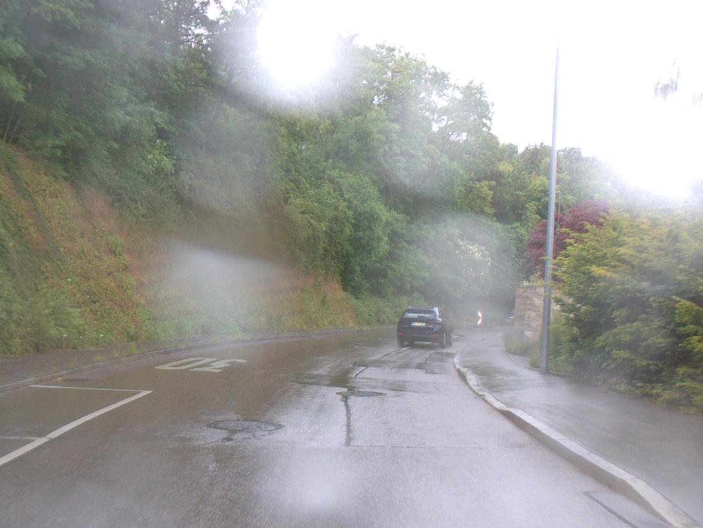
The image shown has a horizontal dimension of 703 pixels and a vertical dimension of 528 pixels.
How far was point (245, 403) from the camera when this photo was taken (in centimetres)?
1196

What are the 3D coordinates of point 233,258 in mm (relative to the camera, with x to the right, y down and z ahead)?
(-4933, -207, 37432)

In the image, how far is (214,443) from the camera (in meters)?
9.03

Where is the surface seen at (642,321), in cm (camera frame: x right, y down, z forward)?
(379, 71, 1182)

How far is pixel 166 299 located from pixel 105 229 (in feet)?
10.3

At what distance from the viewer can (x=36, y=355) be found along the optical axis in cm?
1761

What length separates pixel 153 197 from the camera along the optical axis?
3005 centimetres

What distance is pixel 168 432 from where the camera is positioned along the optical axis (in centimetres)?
941

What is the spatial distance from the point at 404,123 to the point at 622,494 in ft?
205

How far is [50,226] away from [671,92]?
115ft

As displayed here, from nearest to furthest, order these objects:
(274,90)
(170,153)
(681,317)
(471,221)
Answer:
(681,317) < (170,153) < (274,90) < (471,221)

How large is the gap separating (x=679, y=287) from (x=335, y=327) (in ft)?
104

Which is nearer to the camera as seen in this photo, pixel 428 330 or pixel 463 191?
pixel 428 330

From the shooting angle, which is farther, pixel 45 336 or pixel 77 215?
pixel 77 215

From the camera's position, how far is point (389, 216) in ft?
177

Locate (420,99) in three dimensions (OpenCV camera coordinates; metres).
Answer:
(5.59, -12.68, 73.36)

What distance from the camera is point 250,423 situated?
33.7 ft

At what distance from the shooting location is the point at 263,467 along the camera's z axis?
7.60 meters

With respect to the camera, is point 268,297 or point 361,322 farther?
point 361,322

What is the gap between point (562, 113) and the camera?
56.2ft

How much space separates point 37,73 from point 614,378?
15249 millimetres

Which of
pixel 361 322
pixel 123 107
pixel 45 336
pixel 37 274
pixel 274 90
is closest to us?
pixel 45 336

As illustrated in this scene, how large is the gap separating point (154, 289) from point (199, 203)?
7707 mm
